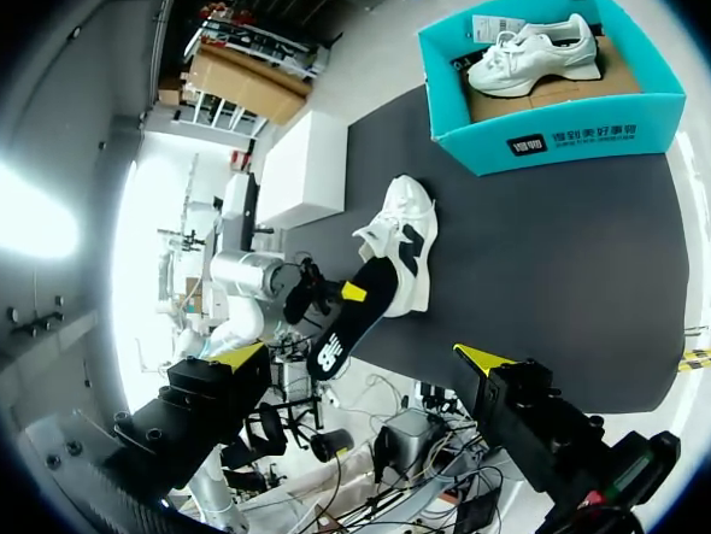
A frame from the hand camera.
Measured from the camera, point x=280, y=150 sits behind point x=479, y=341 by 40.9 cm.
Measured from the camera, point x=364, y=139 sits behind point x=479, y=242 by 26.3 cm.
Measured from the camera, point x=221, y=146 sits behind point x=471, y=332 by 368.6 cm.
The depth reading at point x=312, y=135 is 65.4 cm.
